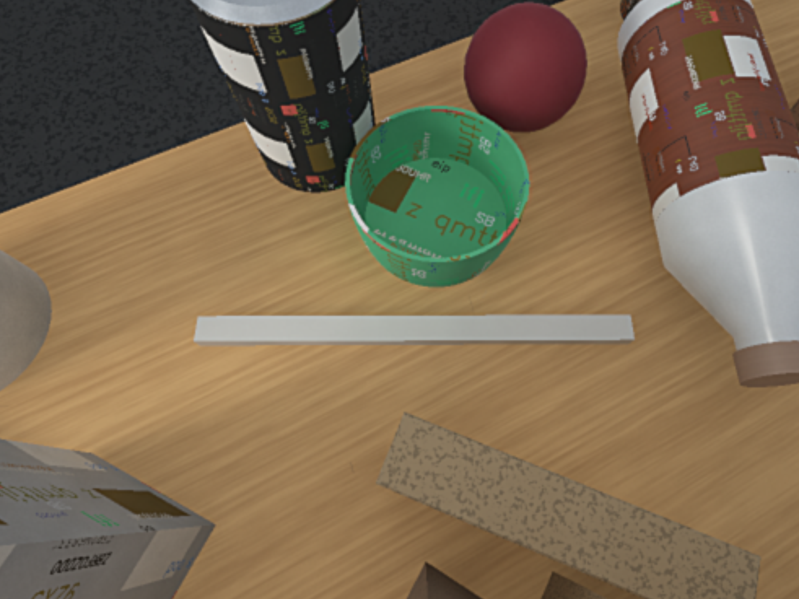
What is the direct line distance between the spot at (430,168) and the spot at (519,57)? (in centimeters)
approximately 7.6 centimetres
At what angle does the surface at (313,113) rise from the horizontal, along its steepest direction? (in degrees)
approximately 90 deg
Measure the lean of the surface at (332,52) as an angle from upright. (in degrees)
approximately 0 deg
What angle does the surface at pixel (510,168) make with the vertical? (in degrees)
approximately 4 deg
